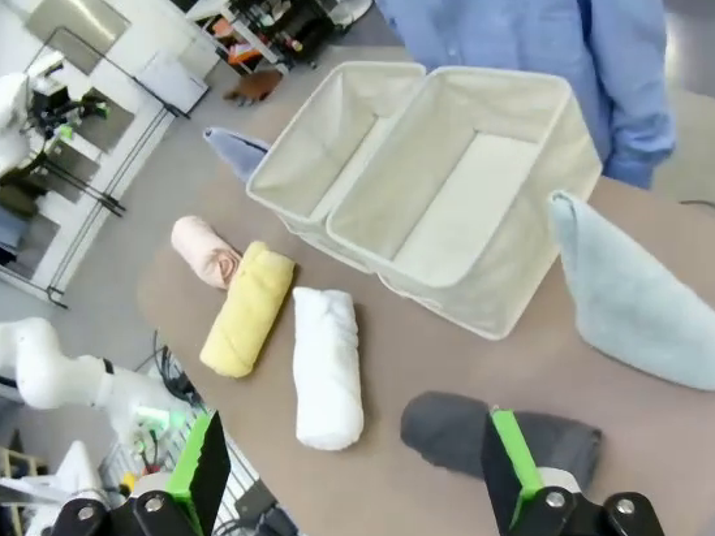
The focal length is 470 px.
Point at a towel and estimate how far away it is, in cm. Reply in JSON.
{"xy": [638, 315], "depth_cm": 35.1}
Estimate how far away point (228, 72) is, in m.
3.87
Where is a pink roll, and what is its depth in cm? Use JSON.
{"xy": [214, 260], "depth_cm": 86.6}
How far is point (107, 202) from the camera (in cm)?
396.6
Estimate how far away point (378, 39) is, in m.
2.63
